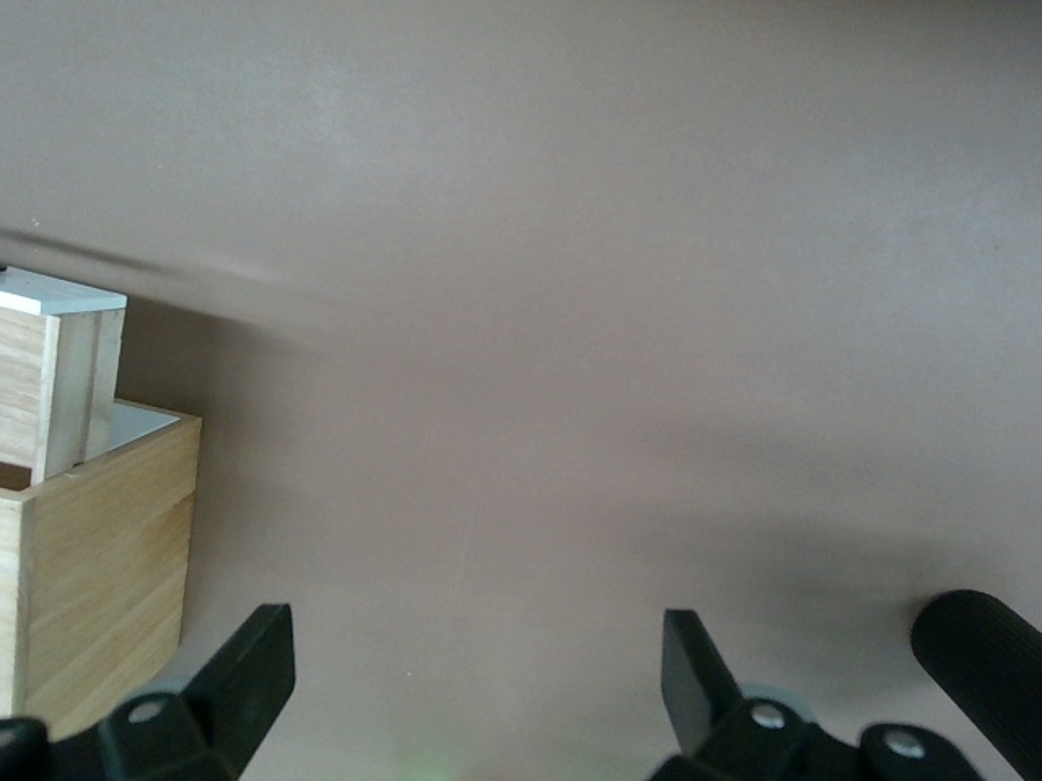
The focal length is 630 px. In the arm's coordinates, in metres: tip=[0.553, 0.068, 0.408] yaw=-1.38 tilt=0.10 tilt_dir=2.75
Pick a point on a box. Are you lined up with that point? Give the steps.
Box: pixel (95, 536)
Spot straight below the gripper: (532, 370)
Error right in the image ≈ -0.327 m
Error up in the image ≈ -0.103 m
Image right, in the arm's axes = (cos(yaw), sin(yaw)) = (cos(-1.38), sin(-1.38)) = (0.190, -0.982)
Image up, in the arm's axes = (-sin(yaw), cos(yaw)) = (0.982, 0.190)
Move = error right × image right + error up × image up = -0.327 × (0.190, -0.982) + (-0.103) × (0.982, 0.190) = (-0.163, 0.302) m
Goal = tip + move = (0.553, 0.068) + (-0.163, 0.302) = (0.390, 0.370) m
Distance to move = √((-0.163)² + 0.302²) = 0.343 m
Lined up (within 0.02 m)? 0.343 ≥ 0.02, so no
